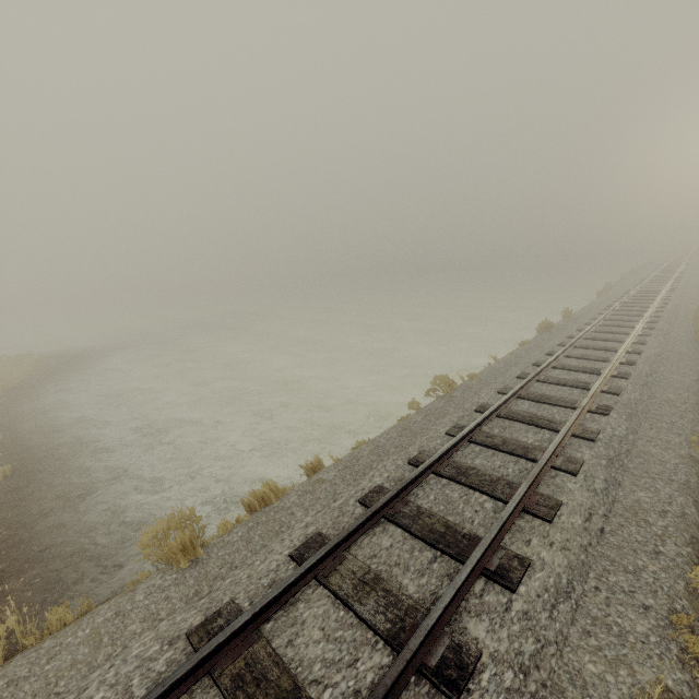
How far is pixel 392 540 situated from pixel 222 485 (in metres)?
4.69

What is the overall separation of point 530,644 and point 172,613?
4.14 metres

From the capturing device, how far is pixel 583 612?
3.96 metres

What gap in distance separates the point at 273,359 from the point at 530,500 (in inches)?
589

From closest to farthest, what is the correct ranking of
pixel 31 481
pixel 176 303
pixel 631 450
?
pixel 631 450 < pixel 31 481 < pixel 176 303

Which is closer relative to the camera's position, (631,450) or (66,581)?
(66,581)

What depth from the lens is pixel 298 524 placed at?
18.3ft

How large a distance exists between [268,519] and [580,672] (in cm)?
434

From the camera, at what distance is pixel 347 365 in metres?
17.0

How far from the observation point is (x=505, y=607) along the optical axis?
3938 mm

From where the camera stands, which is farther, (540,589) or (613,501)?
(613,501)

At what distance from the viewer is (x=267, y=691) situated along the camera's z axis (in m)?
3.29

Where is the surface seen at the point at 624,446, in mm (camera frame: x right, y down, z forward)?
(5425, 1909, 6902)

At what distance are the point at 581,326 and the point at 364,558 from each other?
16.0 m

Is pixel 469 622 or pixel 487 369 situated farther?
pixel 487 369

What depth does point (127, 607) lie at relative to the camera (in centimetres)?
446

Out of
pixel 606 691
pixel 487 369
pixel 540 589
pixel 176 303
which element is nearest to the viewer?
pixel 606 691

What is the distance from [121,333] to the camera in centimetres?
2948

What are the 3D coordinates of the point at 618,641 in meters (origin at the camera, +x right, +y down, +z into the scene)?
(2.81, 3.05, 3.64)

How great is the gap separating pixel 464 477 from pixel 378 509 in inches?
69.9

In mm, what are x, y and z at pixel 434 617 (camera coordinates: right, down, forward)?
(886, 2807, 3658)

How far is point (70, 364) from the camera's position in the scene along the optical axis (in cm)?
2005

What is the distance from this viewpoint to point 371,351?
19469mm
